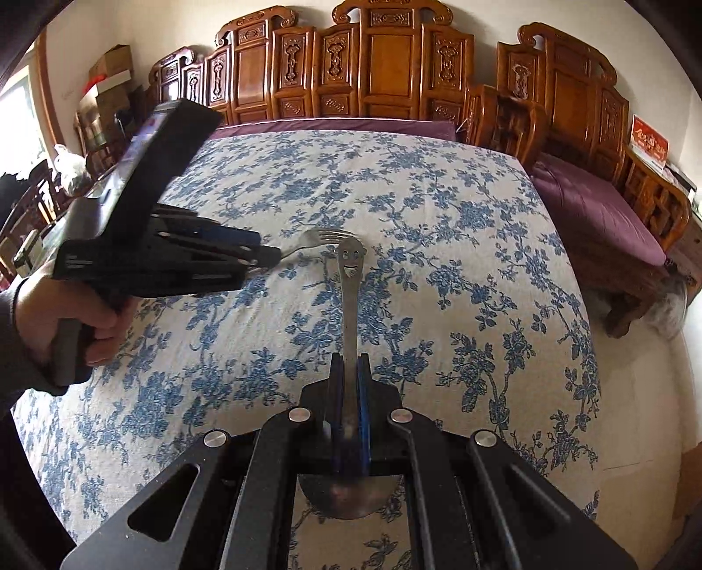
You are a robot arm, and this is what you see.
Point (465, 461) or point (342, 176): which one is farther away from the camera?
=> My answer is point (342, 176).
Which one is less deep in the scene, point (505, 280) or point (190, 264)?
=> Point (190, 264) is nearer.
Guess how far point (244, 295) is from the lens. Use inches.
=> I'd say 8.9 in.
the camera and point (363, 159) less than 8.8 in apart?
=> nope
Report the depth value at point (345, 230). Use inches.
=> Roughly 10.9 in from the viewpoint.
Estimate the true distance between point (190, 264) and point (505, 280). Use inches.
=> That's roughly 9.9 in.
